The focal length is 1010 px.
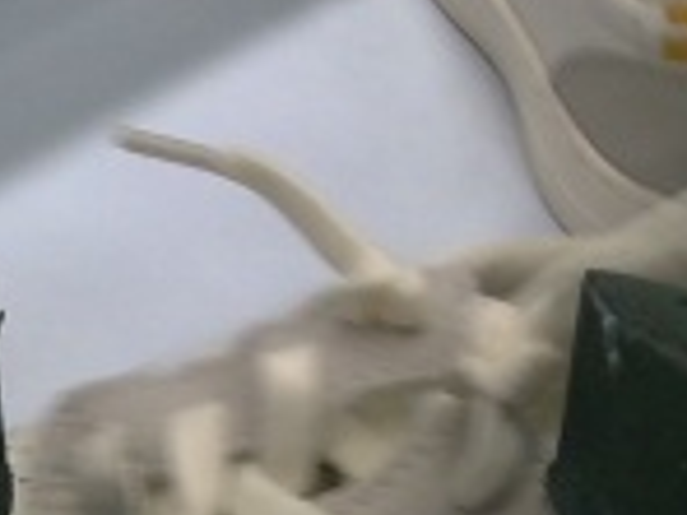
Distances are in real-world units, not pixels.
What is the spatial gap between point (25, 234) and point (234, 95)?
67mm

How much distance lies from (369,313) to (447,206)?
0.137 metres

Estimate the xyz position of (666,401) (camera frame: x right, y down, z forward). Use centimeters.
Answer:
(2.7, 1.3, 8.9)

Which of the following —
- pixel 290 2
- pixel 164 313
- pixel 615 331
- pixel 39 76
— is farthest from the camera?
pixel 290 2

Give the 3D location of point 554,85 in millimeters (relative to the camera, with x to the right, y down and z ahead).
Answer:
(47, -39, 244)

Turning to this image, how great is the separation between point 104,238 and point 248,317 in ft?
0.116

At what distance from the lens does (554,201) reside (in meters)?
0.245

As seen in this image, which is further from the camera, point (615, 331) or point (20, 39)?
point (20, 39)

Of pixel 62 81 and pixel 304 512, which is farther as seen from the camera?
pixel 62 81

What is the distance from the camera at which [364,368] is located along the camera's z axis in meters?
0.109

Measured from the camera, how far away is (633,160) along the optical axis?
228mm

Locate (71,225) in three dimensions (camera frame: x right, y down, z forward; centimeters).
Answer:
(-5.8, -0.7, 21.1)

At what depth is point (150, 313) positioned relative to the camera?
0.659 feet

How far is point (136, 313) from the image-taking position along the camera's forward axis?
20.0 cm

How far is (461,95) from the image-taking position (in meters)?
0.268

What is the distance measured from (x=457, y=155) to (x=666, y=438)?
168mm

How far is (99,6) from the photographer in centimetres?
26.1

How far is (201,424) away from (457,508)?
0.103 ft

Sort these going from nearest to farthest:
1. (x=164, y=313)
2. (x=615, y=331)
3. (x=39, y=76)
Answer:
(x=615, y=331)
(x=164, y=313)
(x=39, y=76)

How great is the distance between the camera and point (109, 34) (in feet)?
0.834

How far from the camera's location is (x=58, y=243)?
20.7cm

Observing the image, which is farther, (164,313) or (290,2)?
(290,2)

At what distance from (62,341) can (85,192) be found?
0.040 metres
